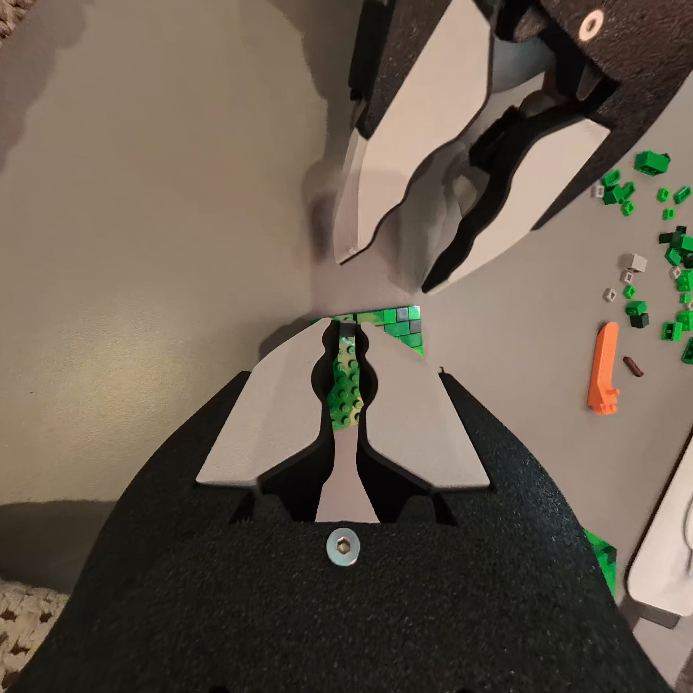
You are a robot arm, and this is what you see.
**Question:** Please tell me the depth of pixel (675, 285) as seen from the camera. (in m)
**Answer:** 0.255 m

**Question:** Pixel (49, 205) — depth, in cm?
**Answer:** 11.8 cm

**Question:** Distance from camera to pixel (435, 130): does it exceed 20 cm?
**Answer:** No

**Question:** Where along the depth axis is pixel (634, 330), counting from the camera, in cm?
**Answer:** 24.5 cm

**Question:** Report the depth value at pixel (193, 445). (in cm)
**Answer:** 7.0 cm

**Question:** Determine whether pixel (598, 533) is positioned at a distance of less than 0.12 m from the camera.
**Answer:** No

